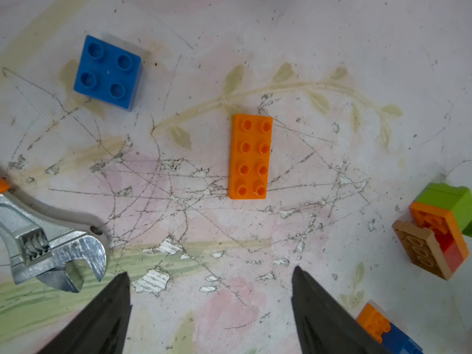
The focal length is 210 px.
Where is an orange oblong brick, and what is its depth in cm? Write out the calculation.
Location: (372, 321)
Opposite edges: (361, 311), (385, 332)
Span in the image = sqrt((385 - 361)^2 + (332 - 311)^2) = 32 px
Actual span: about 3.4 cm
Distance from the camera = focal length * actual span / span in the image = 210 * 3.4 / 32 = 22.3 cm
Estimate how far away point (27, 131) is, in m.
0.135
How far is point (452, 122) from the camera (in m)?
0.233
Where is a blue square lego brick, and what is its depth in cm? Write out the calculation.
Location: (110, 68)
Opposite edges: (99, 99), (118, 47)
Span in the image = sqrt((118 - 99)^2 + (99 - 47)^2) = 55 px
Actual span: about 3.2 cm
Distance from the camera = focal length * actual span / span in the image = 210 * 3.2 / 55 = 12.2 cm
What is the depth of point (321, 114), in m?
0.189
